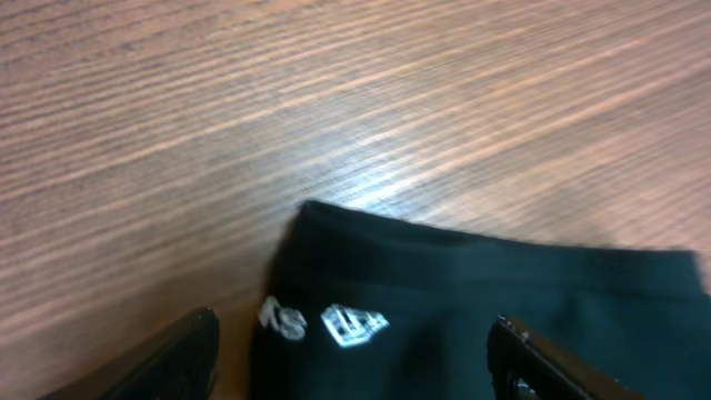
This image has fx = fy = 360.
How far off is the spot at pixel (x=579, y=73) from whoever took this picture? Measure in cm.
15.7
Please tell me whether the spot at pixel (x=364, y=228) or the spot at pixel (x=680, y=122) is farther from the camera.
spot at pixel (x=680, y=122)
Depth reading at the spot at pixel (x=172, y=173)? Measure in cm.
12.3
Where along the depth axis is the spot at pixel (x=337, y=351), counting from the camera? Measure in cm.
11.5
Measure the spot at pixel (x=576, y=345) to the spot at pixel (x=337, y=351), straight line. Measure in cm.
8.9
